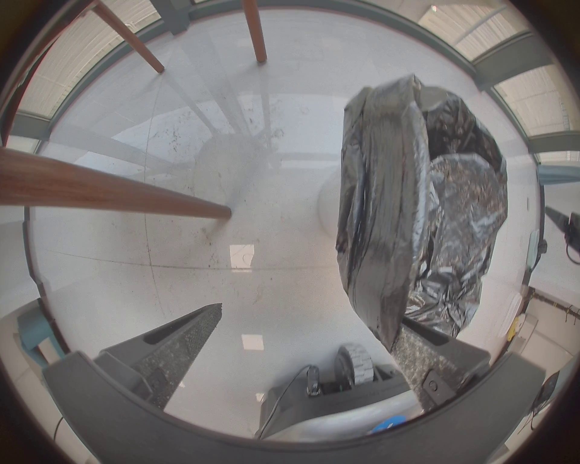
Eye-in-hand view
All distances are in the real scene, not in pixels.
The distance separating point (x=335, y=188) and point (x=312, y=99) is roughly 0.226 m.
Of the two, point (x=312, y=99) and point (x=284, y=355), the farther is point (x=284, y=355).
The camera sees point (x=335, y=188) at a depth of 0.333 m.
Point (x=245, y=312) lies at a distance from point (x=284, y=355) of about 0.183 m.
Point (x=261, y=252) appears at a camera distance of 0.342 m.
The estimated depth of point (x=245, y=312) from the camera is 0.357 m.
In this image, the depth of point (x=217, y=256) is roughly 0.338 m.
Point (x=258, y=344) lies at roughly 0.371 m from the camera.
